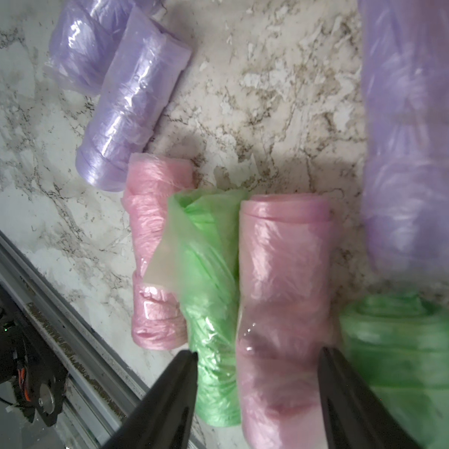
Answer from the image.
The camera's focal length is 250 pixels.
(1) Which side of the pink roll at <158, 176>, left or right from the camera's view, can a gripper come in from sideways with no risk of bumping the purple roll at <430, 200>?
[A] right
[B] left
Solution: [B]
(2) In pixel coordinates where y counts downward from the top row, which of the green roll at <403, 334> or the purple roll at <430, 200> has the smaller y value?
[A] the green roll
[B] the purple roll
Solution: [B]
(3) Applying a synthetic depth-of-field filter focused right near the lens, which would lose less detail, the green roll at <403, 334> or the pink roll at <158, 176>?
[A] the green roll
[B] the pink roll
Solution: [A]
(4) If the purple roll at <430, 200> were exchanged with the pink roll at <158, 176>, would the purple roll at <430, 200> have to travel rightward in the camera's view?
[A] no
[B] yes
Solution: [A]
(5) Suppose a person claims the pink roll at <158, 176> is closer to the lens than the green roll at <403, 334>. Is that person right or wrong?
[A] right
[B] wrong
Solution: [B]
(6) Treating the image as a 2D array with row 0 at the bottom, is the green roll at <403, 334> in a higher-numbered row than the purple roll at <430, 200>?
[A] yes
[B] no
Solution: [B]
